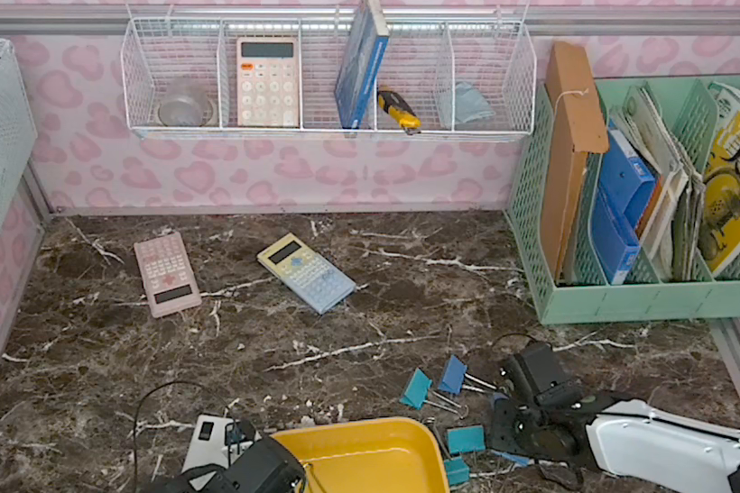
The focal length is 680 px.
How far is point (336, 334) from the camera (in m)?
1.062
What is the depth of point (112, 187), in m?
1.237
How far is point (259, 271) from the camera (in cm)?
114.8
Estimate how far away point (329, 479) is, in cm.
90.7
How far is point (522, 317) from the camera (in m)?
1.085
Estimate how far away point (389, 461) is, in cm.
92.5
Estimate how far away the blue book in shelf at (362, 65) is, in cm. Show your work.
True span ≈ 18.9 cm
Opposite edges: (343, 130), (380, 0)
Span in the image = √((380 - 343)² + (130 - 0)²) = 135 px
Depth = focal length × true span / span in the image = 680 × 18.9 / 135 = 95.2 cm
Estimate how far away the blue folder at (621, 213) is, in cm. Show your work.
True span ≈ 20.6 cm
Opposite edges: (609, 282), (633, 144)
Span in the image = √((633 - 609)² + (282 - 144)²) = 140 px
Depth = focal length × true span / span in the image = 680 × 20.6 / 140 = 100.1 cm
